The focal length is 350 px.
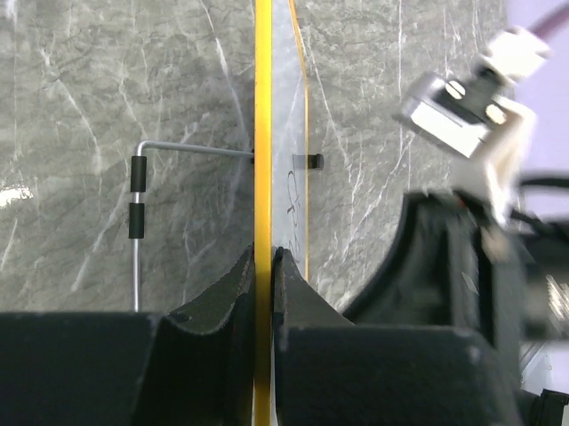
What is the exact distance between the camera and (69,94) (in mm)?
232

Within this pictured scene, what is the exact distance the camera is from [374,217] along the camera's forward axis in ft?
1.379

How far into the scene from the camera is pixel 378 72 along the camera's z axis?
0.425 meters

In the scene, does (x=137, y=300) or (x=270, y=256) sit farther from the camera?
(x=137, y=300)

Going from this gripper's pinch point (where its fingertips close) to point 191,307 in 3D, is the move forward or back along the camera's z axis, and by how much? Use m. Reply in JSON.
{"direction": "back", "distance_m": 0.066}

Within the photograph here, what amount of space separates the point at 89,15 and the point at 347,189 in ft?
0.916

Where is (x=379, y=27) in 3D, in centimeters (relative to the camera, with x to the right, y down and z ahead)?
(11.9, -23.2, 42.6)

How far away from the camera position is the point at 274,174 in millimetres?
133

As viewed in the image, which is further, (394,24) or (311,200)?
(394,24)

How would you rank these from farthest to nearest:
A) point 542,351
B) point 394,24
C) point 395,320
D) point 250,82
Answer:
point 542,351 > point 394,24 > point 250,82 > point 395,320

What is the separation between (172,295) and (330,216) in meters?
0.183

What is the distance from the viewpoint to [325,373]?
0.102 feet

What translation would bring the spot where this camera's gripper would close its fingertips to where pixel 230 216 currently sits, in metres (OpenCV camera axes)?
(-0.040, -0.017, 0.155)

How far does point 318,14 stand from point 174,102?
197mm

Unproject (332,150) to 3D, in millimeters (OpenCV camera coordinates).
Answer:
(54, -71, 379)

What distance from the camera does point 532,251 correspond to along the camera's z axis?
0.510ft

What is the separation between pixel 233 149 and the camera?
12.04 inches

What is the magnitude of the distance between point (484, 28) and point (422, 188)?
1.142 ft

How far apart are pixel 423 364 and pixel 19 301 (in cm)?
26.0

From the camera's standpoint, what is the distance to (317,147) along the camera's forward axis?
1.198ft

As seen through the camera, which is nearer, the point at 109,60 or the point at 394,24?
the point at 109,60

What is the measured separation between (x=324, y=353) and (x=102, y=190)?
0.251 meters

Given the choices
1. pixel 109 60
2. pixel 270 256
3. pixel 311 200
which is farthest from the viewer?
pixel 311 200

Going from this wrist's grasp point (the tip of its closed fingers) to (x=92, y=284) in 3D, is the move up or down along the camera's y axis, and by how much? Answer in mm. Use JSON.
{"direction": "down", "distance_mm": 31}

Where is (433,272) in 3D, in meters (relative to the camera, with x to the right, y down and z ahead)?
(0.067, 0.026, 0.155)

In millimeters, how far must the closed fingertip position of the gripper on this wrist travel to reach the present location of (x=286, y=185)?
40

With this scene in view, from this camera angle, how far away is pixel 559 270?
0.150m
